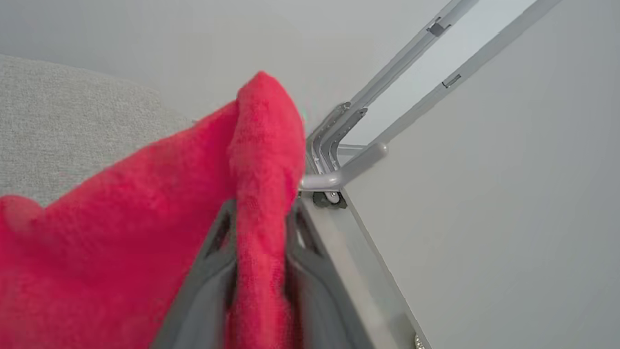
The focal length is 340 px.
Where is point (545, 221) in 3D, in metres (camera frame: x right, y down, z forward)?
(0.403, 0.081, 0.643)

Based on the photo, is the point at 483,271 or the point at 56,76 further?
the point at 483,271

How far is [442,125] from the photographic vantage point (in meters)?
0.761

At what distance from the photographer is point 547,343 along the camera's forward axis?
24.78 inches

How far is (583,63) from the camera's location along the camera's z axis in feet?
2.056

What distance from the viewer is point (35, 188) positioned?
0.185m

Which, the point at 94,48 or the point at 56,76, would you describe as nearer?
the point at 56,76

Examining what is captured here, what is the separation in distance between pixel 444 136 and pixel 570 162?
0.696 ft

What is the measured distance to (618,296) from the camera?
57.1cm

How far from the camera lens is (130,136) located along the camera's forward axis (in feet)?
0.863

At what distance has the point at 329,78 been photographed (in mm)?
783

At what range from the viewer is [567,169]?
2.056 feet

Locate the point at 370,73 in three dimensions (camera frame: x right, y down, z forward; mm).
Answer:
(136, -237, 825)

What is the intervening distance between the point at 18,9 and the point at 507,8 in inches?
33.65

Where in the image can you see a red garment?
(24, 287)

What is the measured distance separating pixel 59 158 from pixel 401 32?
28.12 inches

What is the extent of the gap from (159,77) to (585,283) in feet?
2.635

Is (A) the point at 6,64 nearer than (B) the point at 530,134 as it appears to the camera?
Yes
